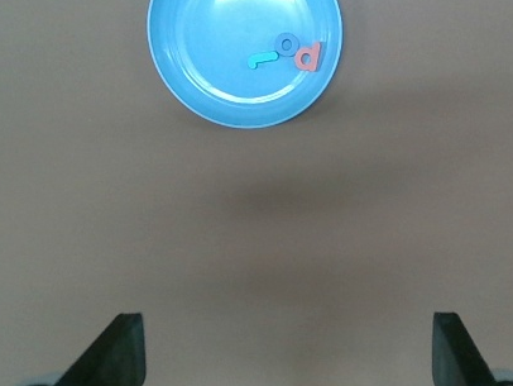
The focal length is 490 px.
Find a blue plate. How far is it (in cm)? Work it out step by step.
Location: (204, 70)
Opposite edges: (147, 29), (343, 29)
Apparent size = 343 - 147 = 196 px
Actual size: about 19.9 cm
Distance = focal length * actual size / apparent size = 490 * 19.9 / 196 = 49.8 cm
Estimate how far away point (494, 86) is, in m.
0.544
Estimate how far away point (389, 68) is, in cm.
53.6
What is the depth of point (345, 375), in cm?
63.3
